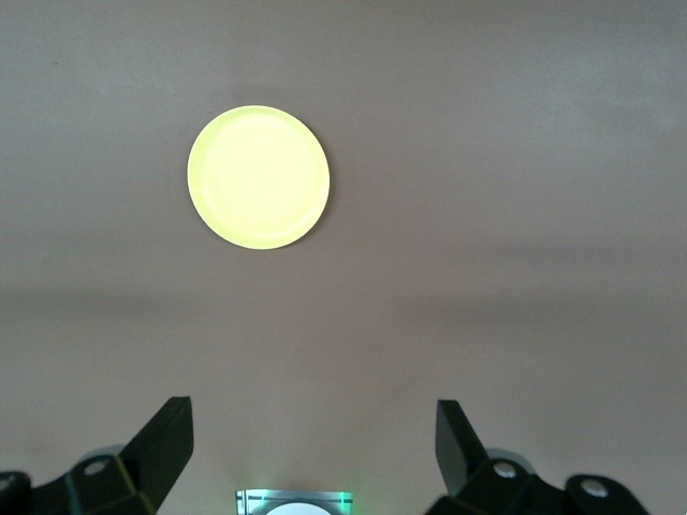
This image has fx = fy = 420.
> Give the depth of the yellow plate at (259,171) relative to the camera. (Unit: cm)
about 55.3 centimeters
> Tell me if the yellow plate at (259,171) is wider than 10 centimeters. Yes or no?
yes
